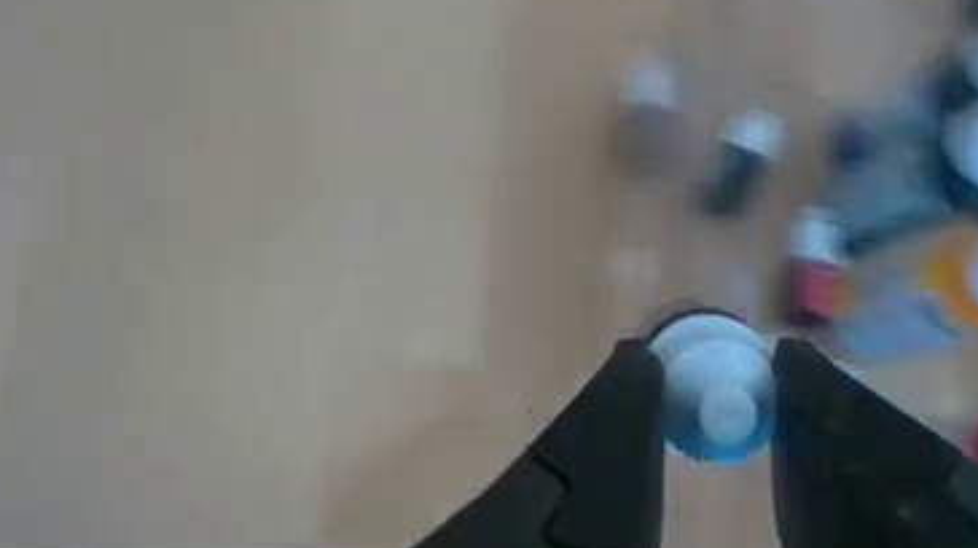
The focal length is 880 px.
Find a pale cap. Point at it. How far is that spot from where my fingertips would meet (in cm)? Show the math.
Where the fingertips would meet: pixel (701, 406), depth ~ 10.9 cm
Pale cap: pixel (707, 404), depth ~ 10.2 cm
Forward = object depth - fingertip depth = 10.2 - 10.9 = -0.7 cm
Right of the fingertips ~ 0.0 cm
Down from the fingertips ~ -0.1 cm
Total distance = sqrt(forward**2 + right**2 + down**2) = sqrt((-0.7)**2 + 0.0**2 + (-0.1)**2) = 0.7 cm
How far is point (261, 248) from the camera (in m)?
0.27
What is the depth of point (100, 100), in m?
0.27
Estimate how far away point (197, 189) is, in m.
0.27
